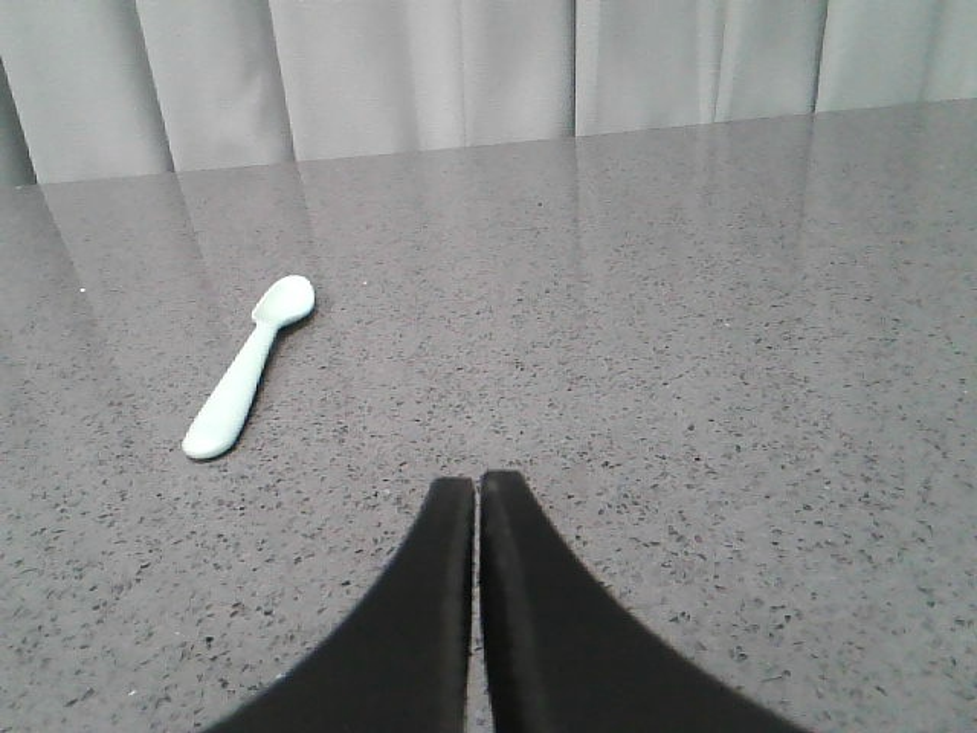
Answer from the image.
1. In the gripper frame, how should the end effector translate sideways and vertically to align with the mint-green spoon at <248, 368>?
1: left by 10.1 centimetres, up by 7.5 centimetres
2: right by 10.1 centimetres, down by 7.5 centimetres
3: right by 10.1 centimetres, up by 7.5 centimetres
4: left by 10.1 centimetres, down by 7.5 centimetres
4
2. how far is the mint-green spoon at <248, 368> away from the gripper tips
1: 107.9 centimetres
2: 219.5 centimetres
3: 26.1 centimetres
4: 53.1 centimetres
3
